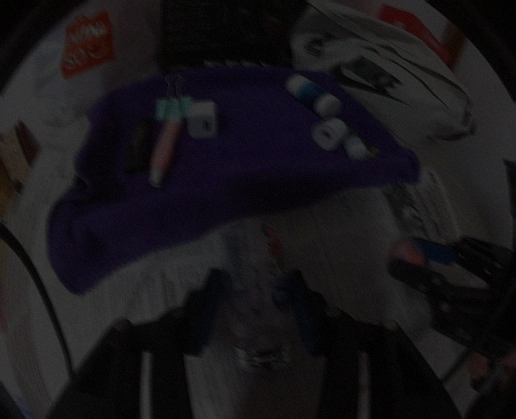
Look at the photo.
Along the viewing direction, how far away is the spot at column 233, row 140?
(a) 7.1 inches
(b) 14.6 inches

a

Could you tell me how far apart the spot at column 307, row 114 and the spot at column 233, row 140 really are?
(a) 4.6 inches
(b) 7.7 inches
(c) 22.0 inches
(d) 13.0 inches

a

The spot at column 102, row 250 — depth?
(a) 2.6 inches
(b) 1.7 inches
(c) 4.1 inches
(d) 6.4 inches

c

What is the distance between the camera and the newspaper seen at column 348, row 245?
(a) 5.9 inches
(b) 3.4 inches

a

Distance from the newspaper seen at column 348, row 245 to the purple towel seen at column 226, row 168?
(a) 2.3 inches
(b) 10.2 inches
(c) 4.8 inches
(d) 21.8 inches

c

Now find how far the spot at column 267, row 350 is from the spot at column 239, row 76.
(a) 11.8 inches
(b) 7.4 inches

a

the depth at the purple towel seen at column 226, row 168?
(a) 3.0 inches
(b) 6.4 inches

b

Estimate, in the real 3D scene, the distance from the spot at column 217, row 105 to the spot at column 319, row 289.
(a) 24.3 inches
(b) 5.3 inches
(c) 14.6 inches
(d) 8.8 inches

d

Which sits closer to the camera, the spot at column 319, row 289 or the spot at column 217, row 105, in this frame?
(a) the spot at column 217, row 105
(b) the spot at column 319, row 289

b

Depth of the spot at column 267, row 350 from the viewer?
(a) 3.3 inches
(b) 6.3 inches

a

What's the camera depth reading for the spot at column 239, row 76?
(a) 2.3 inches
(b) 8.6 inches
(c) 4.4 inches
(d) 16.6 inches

b

